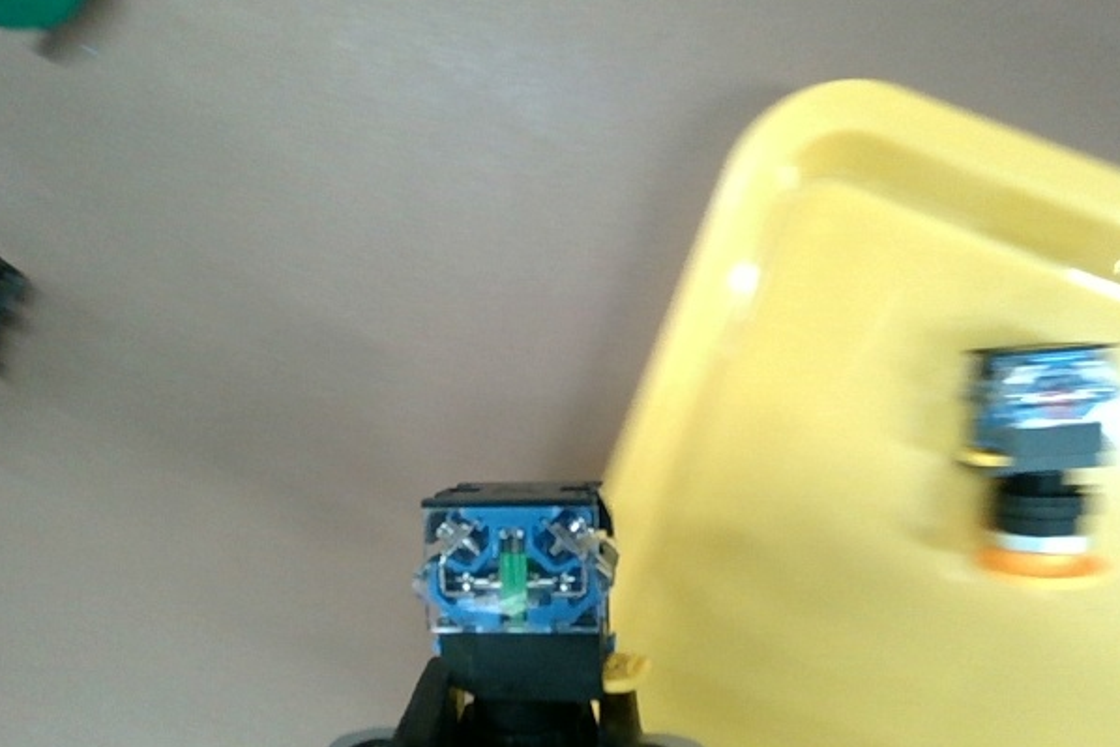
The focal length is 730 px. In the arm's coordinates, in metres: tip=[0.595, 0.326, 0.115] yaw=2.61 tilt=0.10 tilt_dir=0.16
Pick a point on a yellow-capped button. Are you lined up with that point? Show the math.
Yellow-capped button: pixel (515, 605)
Spot straight below the gripper: (533, 702)
Error right in the image ~ 0.002 m
Error up in the image ~ 0.036 m
Image right, in the arm's axes = (cos(yaw), sin(yaw)) = (cos(2.61), sin(2.61)) = (-0.862, 0.507)
Image up, in the arm's axes = (-sin(yaw), cos(yaw)) = (-0.507, -0.862)
Move = error right * image right + error up * image up = 0.002 * (-0.862, 0.507) + 0.036 * (-0.507, -0.862) = (-0.020, -0.030) m
New position = tip + move = (0.595, 0.326) + (-0.020, -0.030) = (0.575, 0.296) m
Distance to move = sqrt((-0.020)**2 + (-0.030)**2) = 0.036 m
Lined up (within 0.02 m)? 0.036 >= 0.02, so no
